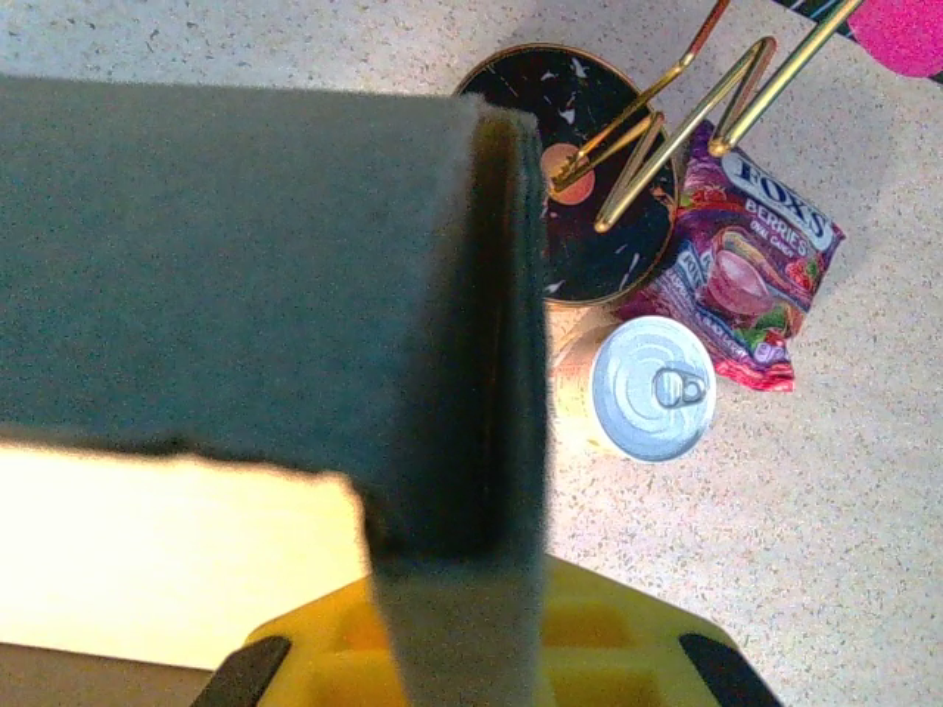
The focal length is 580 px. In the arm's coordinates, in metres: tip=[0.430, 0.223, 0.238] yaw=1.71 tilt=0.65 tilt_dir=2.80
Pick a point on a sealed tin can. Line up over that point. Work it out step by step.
Sealed tin can: at (654, 388)
Going straight down, the gripper lands at: (341, 468)
Offset right in the image ≈ 0.150 m
Offset up in the image ≈ 0.040 m
Image right, in the arm's axes = (cos(yaw), sin(yaw)) = (cos(1.71), sin(1.71)) = (-0.139, 0.990)
Image up, in the arm's axes = (-sin(yaw), cos(yaw)) = (-0.990, -0.139)
Move = offset right * image right + offset up * image up = 0.150 * (-0.139, 0.990) + 0.040 * (-0.990, -0.139) = (-0.060, 0.143) m
New position = tip + move = (0.430, 0.223) + (-0.060, 0.143) = (0.370, 0.366) m
Distance to move = sqrt((-0.060)^2 + 0.143^2) = 0.155 m
Already lined up (within 0.02 m)? 0.155 >= 0.02, so no
